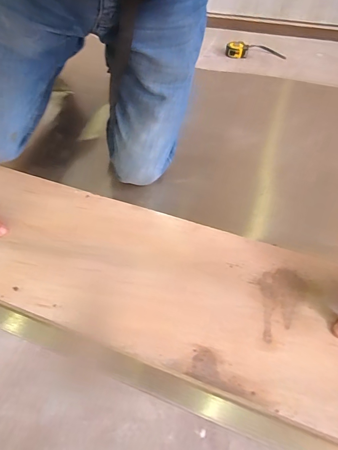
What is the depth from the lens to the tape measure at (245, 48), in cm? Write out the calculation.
Edges: (225, 54), (284, 55)
Physical size parallel to the image plane: about 19.8 cm
Apparent size = sqrt((284 - 225)^2 + (55 - 54)^2) = 59 px
Focal length: about 320 px
Distance = focal length * physical size / apparent size = 320 * 19.8 / 59 = 107.4 cm
